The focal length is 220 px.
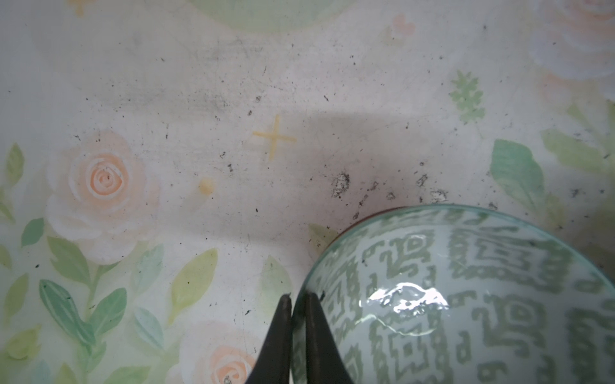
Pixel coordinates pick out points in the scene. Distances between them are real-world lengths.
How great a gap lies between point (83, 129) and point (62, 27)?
0.259 feet

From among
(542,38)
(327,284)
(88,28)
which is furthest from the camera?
(88,28)

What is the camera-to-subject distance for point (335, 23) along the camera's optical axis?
0.518 feet

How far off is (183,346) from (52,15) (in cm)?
26.9

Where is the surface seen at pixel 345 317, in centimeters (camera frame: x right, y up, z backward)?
(2.4, -6.4, -11.2)

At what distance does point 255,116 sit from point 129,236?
134 mm

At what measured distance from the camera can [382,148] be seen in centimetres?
15.7

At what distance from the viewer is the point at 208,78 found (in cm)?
16.5

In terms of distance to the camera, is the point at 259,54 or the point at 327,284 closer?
the point at 327,284

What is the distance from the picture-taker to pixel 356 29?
0.157 metres

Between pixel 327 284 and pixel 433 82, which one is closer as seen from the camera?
pixel 327 284

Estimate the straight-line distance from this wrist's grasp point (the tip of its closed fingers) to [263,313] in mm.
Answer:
85

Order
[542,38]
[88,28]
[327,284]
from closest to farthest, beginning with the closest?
[327,284] → [542,38] → [88,28]

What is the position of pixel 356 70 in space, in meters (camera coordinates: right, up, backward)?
(0.041, 0.078, -0.157)

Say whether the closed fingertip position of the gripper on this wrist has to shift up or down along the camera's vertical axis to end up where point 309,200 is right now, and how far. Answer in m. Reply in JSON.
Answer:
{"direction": "up", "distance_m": 0.040}

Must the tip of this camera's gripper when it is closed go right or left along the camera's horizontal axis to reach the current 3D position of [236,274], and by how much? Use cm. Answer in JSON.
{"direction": "left", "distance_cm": 4.8}

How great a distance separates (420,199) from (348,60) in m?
0.108

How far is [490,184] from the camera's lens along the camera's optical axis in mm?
153

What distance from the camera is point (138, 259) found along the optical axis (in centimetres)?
17.0

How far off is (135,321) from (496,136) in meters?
0.302

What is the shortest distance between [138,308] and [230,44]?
20.6cm

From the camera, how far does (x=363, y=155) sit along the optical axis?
0.518 feet

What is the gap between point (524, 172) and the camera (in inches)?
5.94

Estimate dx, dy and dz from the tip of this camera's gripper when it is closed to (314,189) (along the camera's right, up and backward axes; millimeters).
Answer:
(11, 48, -67)

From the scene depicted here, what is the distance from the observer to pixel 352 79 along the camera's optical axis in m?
0.158

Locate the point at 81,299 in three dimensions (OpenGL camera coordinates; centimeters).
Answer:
(-17.6, -8.6, -17.4)

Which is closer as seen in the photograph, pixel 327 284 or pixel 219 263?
pixel 327 284
